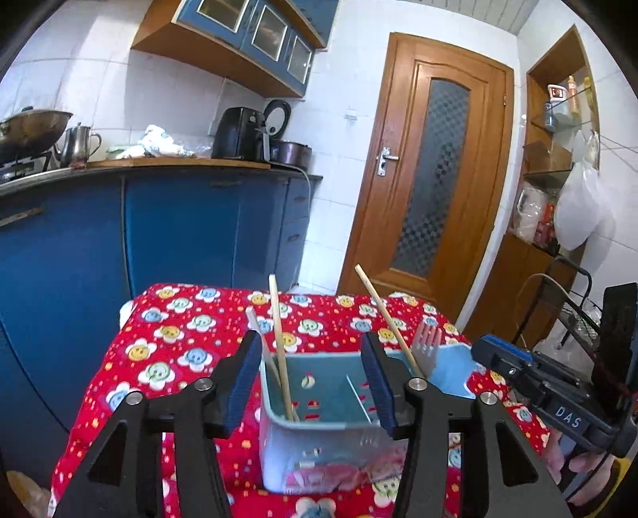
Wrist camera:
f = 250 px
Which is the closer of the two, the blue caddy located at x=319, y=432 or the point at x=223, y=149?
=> blue caddy located at x=319, y=432
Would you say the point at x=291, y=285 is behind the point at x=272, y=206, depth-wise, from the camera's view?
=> Yes.
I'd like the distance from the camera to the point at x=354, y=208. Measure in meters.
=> 1.485
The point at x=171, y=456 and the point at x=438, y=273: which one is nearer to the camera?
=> point at x=171, y=456
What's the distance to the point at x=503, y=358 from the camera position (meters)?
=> 0.127
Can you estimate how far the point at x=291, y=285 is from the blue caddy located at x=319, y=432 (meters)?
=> 1.589
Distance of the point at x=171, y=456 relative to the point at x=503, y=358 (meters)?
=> 0.277
